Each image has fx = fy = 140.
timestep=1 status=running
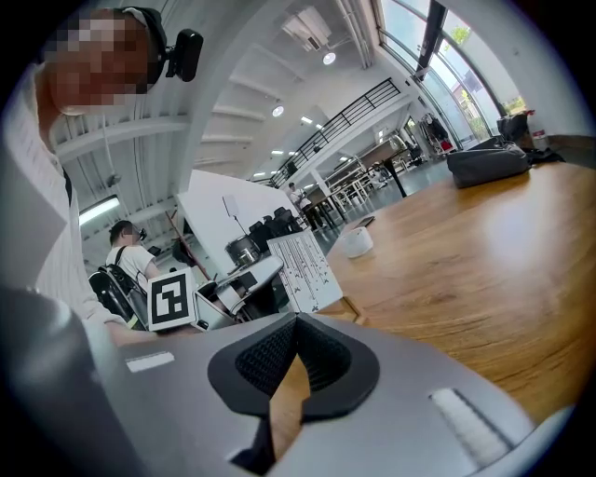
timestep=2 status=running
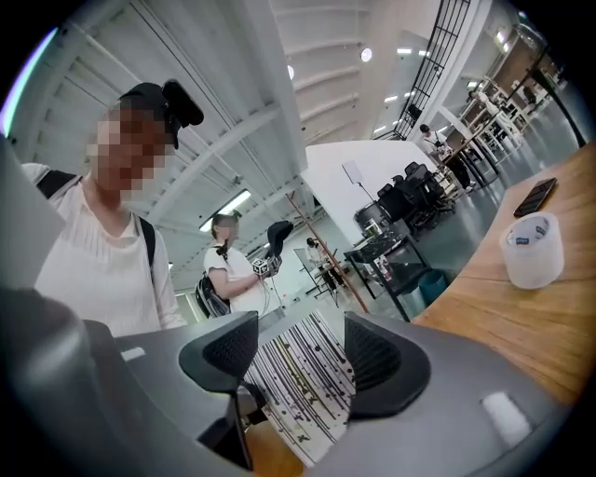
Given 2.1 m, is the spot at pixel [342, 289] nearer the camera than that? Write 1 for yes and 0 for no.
0
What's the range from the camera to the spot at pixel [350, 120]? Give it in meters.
roughly 5.26 m
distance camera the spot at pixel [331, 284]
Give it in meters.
roughly 3.64 m
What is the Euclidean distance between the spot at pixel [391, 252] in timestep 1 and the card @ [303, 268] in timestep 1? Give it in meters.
roughly 0.27 m
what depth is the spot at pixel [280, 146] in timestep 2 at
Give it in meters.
roughly 2.14 m
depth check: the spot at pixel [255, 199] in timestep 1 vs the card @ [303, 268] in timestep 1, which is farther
the spot at pixel [255, 199] in timestep 1
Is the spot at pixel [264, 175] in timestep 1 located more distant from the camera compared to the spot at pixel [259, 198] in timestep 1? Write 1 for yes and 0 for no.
1
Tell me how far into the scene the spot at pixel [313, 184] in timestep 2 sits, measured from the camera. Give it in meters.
roughly 2.94 m
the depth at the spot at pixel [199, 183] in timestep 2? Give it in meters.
roughly 1.85 m
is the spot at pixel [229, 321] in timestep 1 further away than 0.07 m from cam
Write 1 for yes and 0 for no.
1
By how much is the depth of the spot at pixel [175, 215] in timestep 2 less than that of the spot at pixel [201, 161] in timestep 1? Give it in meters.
2.98 m
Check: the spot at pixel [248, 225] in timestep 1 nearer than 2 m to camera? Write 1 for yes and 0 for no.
0
